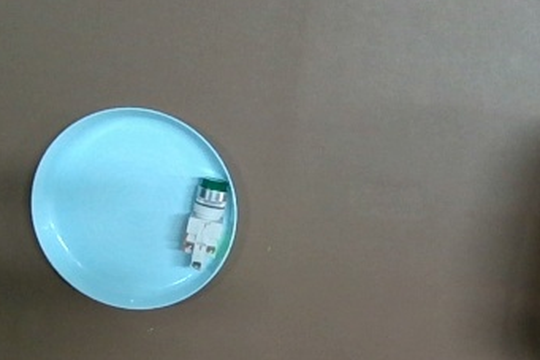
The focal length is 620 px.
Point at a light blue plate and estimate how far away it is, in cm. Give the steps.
Location: (117, 176)
Opposite edges: (32, 208), (235, 208)
Apparent span = 235 - 32 = 203 px
True span ≈ 18.5 cm
Distance = focal length · true span / apparent span = 620 · 18.5 / 203 = 56.5 cm
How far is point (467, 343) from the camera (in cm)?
60.5
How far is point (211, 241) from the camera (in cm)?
54.0
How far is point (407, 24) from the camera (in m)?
0.533
